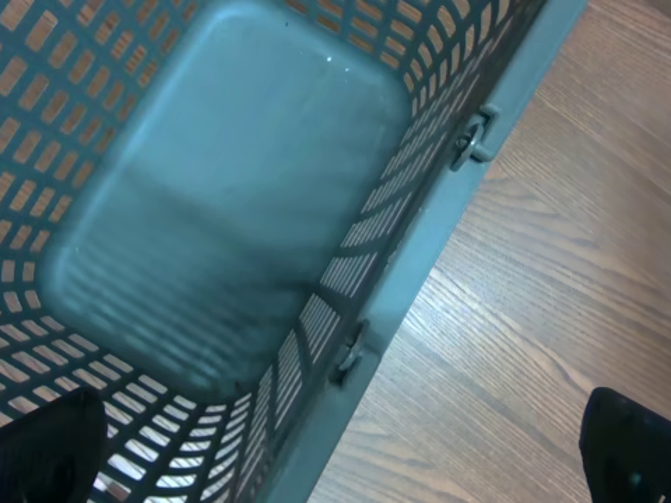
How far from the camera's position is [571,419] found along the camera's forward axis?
1.497 ft

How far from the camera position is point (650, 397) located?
46.1cm

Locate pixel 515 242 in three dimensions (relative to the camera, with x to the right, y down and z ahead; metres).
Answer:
(0.186, -0.009, 0.469)

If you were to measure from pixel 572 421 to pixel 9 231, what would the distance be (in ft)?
1.797

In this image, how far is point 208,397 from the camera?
411 millimetres

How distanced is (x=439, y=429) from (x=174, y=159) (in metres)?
0.372

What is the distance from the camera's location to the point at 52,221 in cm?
40.6

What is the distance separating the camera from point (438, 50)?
350 mm

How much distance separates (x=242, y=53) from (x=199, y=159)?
0.374ft

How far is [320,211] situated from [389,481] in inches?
10.81

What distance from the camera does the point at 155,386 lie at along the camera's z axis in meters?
0.397

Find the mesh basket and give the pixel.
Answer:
[238,210]

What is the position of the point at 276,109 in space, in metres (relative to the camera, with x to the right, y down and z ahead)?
(-0.058, -0.139, 0.445)

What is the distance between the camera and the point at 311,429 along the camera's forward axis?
0.578 ft

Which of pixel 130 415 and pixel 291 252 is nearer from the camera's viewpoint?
pixel 130 415

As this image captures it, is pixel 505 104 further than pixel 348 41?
No

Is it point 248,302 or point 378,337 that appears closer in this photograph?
point 378,337

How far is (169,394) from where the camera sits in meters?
0.394
